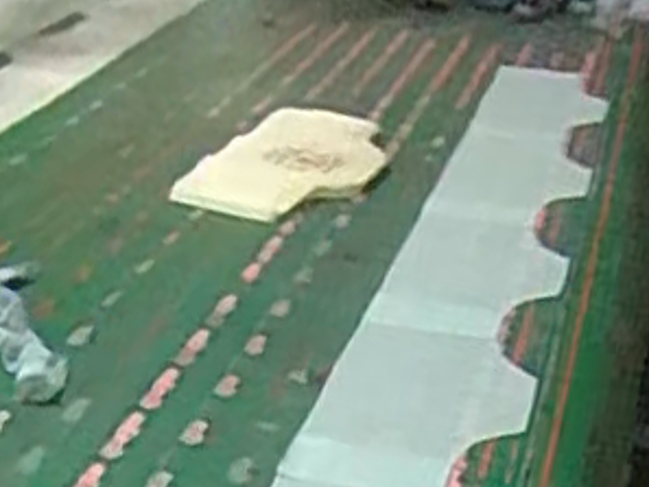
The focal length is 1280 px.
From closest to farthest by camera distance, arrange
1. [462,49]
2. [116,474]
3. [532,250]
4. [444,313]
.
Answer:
[116,474] < [444,313] < [532,250] < [462,49]

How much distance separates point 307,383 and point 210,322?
14.6 centimetres

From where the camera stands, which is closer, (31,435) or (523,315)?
(31,435)

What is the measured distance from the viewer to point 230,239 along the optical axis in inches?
54.68

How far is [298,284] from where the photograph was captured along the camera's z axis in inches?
50.37

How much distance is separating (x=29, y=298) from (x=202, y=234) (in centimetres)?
24.7

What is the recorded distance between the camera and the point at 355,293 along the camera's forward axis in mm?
1328

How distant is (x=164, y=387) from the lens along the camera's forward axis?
1.065 meters

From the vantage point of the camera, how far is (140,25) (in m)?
2.524

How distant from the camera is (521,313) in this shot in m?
1.236

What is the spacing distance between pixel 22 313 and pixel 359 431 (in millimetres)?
347

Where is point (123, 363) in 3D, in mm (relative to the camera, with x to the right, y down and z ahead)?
(-173, 103, 1094)

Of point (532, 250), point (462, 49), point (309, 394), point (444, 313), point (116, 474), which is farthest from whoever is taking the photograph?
point (462, 49)

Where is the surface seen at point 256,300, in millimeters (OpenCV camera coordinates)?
(-66, 55, 1245)

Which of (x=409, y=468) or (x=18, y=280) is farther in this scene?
(x=18, y=280)

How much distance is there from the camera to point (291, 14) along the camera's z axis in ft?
8.262

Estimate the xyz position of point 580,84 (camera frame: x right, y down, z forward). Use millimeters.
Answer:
(438, -272, 2216)

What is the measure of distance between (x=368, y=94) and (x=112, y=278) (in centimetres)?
92.9

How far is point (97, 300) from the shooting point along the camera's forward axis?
47.51 inches

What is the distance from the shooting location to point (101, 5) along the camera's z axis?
2458 mm

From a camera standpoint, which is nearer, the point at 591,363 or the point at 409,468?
the point at 409,468

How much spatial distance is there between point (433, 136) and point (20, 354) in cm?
76.3

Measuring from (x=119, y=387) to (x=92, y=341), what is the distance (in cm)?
7.7
